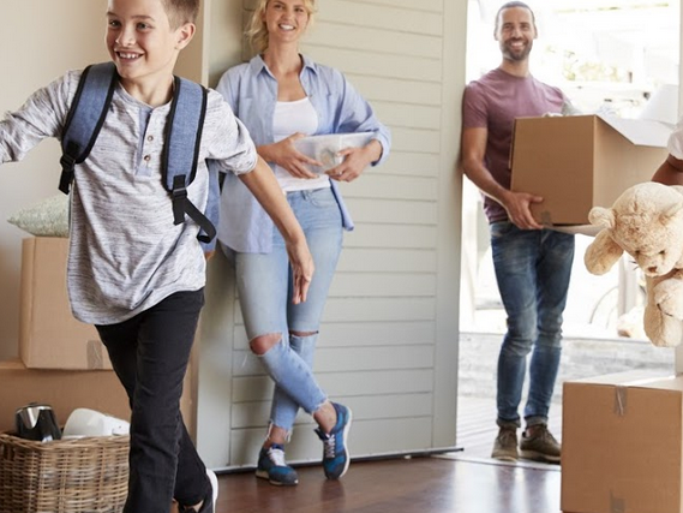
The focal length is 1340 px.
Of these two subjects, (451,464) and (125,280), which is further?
(451,464)

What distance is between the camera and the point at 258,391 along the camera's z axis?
14.6ft

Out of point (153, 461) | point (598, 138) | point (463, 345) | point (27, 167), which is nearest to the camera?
point (153, 461)

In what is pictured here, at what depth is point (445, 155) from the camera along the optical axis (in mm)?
4779

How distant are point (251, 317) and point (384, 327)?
0.67 m

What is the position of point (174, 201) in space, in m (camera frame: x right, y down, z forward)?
(-0.32, -0.11, 2.59)

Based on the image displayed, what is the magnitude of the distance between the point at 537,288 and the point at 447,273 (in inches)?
13.7

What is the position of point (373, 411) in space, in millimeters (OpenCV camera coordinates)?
(112, 531, 4625)

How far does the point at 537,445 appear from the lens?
473 centimetres

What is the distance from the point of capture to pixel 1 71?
4.65m

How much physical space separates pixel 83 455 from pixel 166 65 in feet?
4.34

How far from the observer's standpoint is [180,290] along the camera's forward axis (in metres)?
2.58

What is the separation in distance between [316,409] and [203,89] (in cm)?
177

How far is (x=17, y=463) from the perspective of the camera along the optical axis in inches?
139

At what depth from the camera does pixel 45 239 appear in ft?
13.6

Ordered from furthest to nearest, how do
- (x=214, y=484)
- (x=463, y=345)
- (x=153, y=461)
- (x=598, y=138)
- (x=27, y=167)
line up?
1. (x=463, y=345)
2. (x=27, y=167)
3. (x=598, y=138)
4. (x=214, y=484)
5. (x=153, y=461)

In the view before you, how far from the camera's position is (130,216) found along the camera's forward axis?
257 centimetres

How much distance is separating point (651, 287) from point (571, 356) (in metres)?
4.79

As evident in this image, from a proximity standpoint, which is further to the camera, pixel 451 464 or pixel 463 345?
pixel 463 345

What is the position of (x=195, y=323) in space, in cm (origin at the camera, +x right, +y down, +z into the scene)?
(-28, 13, 259)

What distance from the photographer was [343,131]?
14.1 feet

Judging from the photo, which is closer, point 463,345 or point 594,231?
point 594,231

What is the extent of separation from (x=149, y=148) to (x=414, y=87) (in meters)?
2.24
